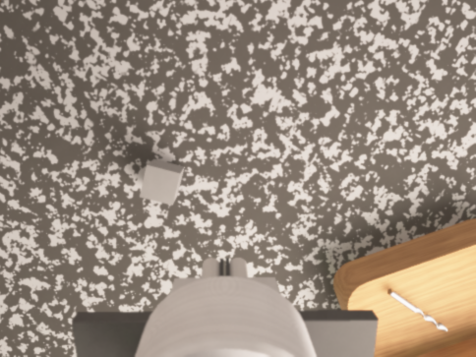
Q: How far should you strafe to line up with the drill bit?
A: right by 15.9 cm
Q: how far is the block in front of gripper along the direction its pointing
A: approx. 5.4 cm
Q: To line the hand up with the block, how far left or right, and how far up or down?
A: left by 4.4 cm, then up by 3.6 cm
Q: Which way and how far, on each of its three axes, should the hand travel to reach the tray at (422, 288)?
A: right by 16.7 cm, then down by 6.3 cm, then forward by 7.4 cm
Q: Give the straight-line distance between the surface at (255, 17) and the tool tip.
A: approx. 17.1 cm
